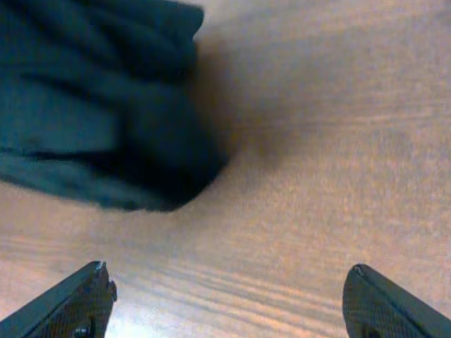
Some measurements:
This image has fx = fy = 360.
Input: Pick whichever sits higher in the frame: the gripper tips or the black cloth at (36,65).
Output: The black cloth at (36,65) is higher in the frame.
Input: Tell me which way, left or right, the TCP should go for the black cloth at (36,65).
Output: Left for the black cloth at (36,65).
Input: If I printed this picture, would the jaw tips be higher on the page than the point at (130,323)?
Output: Yes.
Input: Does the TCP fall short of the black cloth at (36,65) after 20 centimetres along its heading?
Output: no
